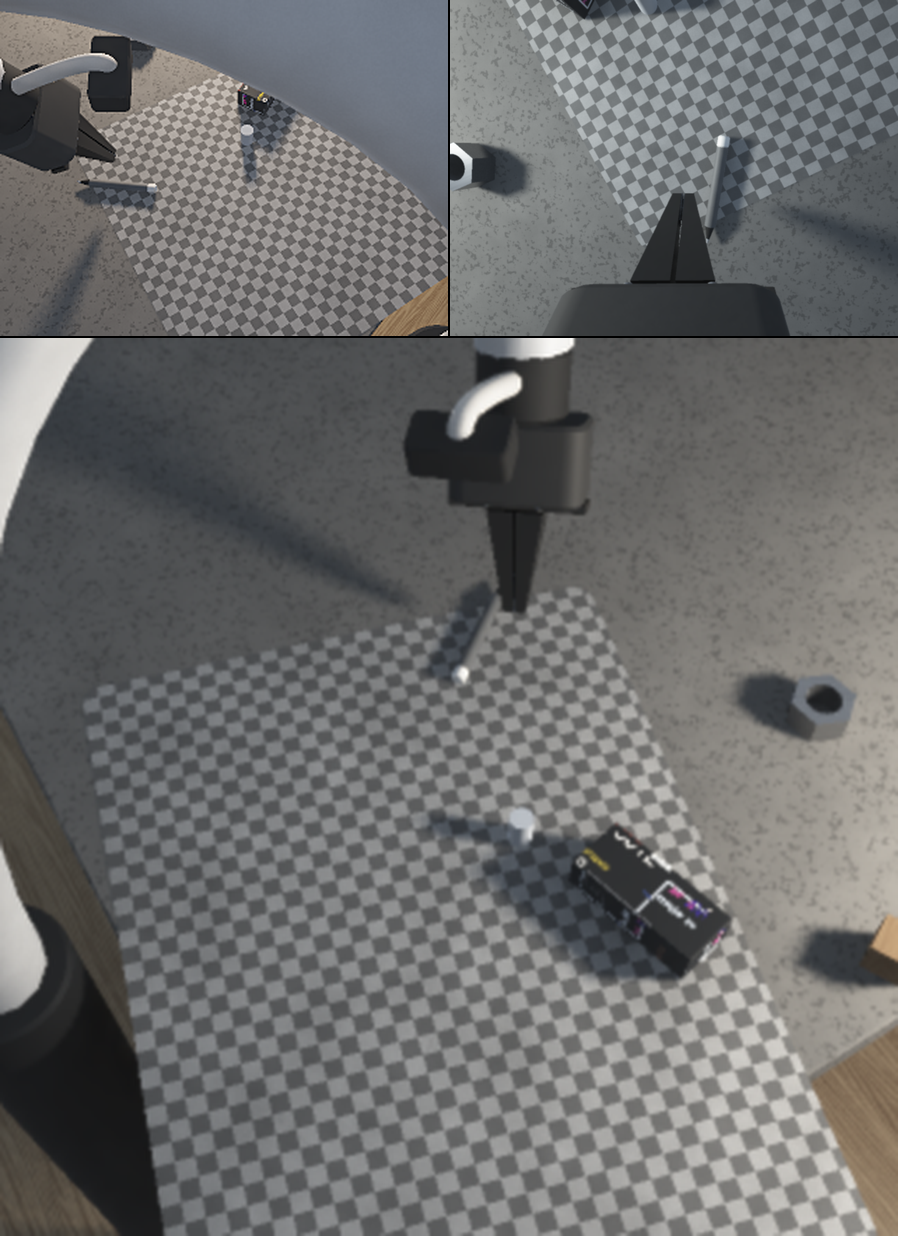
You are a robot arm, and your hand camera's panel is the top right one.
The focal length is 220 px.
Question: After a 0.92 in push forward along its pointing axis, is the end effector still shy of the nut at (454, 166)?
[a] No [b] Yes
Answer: [b]

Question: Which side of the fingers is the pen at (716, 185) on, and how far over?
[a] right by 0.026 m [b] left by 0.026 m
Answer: [a]

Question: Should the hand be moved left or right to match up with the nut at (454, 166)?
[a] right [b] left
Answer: [b]

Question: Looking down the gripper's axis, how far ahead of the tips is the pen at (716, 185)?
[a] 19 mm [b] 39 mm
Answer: [a]

